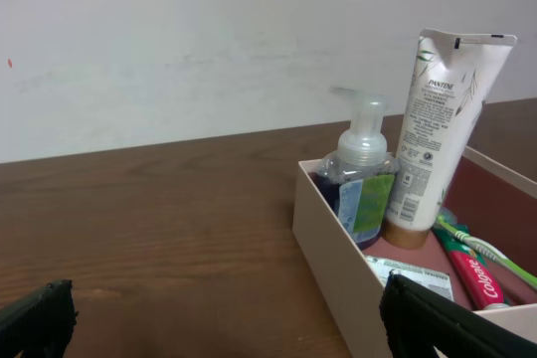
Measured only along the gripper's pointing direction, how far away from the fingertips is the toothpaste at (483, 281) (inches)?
Around 5.5in to go.
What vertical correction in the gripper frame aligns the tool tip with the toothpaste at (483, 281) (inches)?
Move 5.1in down.
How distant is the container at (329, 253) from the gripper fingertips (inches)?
Around 7.8in to the container at (329, 253).
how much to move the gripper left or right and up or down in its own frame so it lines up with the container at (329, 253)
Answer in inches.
You'd move 3.6in right and 4.0in down.
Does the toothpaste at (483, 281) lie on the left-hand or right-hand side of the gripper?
I'm going with right.
